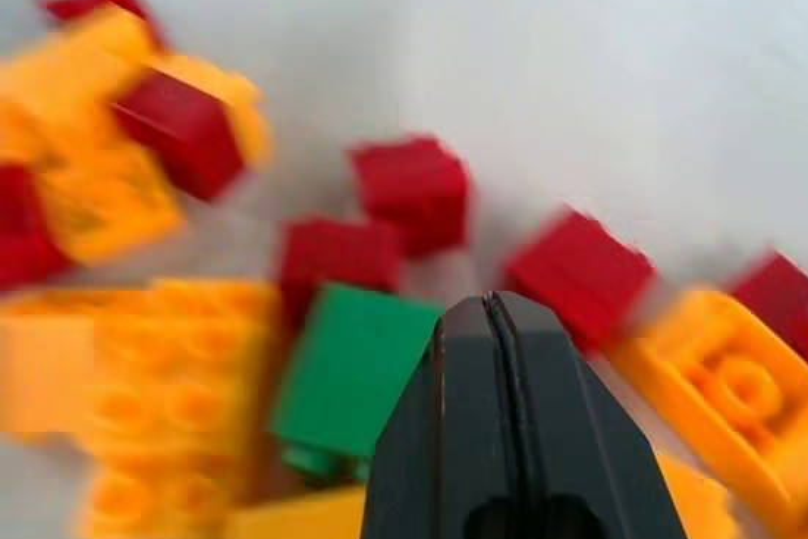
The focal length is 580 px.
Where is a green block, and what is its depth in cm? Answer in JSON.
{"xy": [362, 341], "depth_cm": 12.2}
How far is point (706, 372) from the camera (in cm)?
13.5
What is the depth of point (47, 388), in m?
0.12
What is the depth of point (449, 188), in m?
0.15
